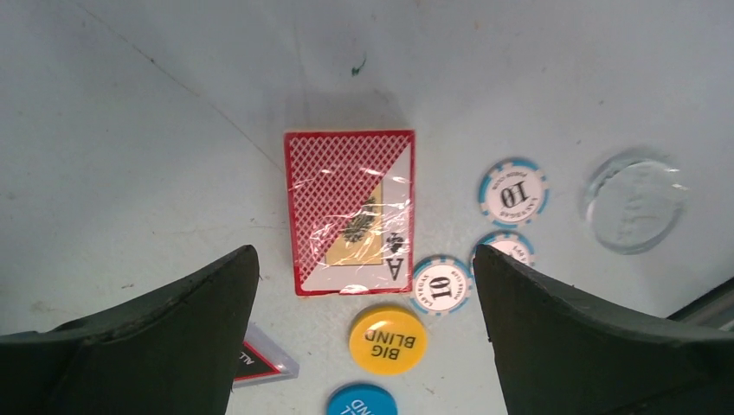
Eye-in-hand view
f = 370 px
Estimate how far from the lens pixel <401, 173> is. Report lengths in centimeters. Pixel <401, 173> sits about 18.8 cm away.
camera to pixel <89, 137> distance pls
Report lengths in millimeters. Depth: 196 mm.
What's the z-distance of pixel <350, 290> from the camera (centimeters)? Approximately 20.6 cm.
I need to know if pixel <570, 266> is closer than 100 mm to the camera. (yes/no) no
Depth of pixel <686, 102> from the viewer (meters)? 0.203 m.
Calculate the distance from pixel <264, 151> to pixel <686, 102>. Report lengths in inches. About 9.2 in apart.
